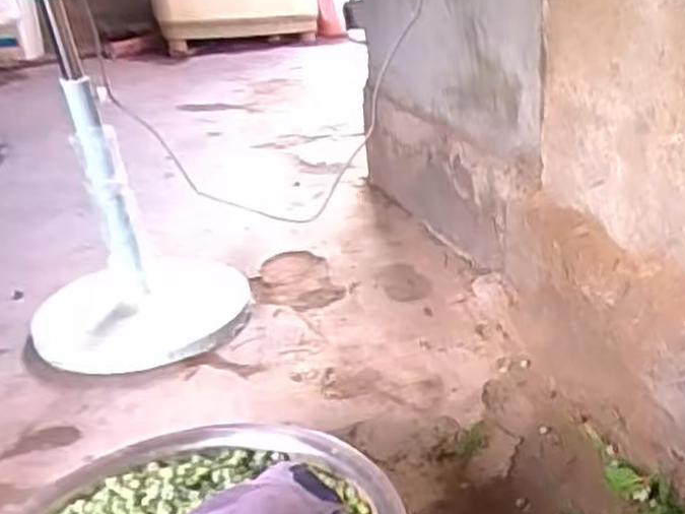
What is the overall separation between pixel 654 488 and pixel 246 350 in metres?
0.732

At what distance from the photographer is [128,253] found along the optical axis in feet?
4.775

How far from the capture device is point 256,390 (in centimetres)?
126.2

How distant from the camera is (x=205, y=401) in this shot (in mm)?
1247

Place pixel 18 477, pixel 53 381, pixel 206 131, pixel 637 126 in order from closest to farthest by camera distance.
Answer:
pixel 637 126 → pixel 18 477 → pixel 53 381 → pixel 206 131

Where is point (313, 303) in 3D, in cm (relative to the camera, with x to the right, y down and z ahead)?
(-5.2, 9.5, 152.2)

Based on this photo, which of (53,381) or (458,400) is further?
(53,381)

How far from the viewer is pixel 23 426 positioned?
122.1cm

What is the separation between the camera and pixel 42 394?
1.284 meters

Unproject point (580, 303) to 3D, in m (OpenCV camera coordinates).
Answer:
(0.369, 0.071, 1.122)

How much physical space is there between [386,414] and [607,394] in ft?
1.136

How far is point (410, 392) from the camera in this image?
121.3 centimetres

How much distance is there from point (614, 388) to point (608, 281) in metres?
0.162

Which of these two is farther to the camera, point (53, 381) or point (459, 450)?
point (53, 381)

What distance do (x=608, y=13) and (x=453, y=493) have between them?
0.687 meters

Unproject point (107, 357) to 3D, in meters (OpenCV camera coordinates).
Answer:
(-0.389, 0.175, 1.365)

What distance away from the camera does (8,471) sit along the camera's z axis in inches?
44.85

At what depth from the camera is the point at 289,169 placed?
208.9 centimetres

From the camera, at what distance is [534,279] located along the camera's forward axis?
1256 mm

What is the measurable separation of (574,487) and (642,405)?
15.2 centimetres

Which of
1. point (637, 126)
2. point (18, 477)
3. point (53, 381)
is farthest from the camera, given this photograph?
point (53, 381)

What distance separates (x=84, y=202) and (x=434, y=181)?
85.9 centimetres

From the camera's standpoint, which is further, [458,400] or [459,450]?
[458,400]
